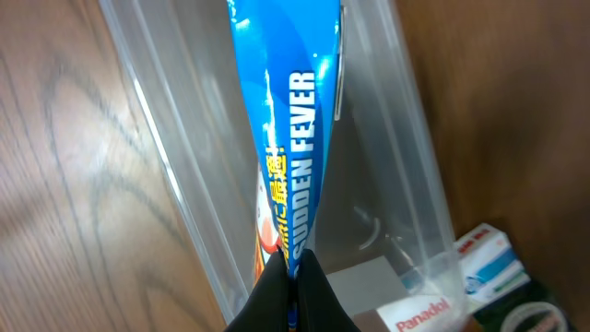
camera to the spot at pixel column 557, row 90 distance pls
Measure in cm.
It's roughly 24.4 cm from the lens.

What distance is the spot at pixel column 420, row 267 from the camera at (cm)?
Its depth is about 26.3 cm.

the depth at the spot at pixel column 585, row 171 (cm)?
25.4 cm.

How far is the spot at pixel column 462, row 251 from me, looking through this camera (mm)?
About 242 mm.

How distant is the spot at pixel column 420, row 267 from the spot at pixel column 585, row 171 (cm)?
Straight line: 16.2 cm.

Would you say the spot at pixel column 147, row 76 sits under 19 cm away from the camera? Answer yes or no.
no

